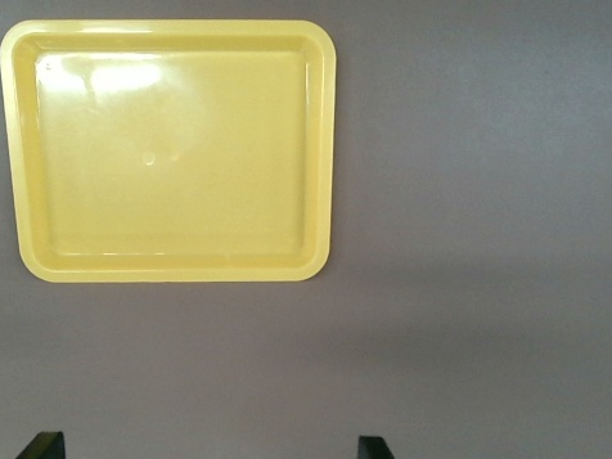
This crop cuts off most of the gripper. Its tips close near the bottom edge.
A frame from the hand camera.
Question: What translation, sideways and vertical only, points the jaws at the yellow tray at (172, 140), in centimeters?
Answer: Left 6.7 centimetres, up 14.9 centimetres.

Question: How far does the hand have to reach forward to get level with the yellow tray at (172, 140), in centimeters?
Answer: Roughly 39.4 centimetres.

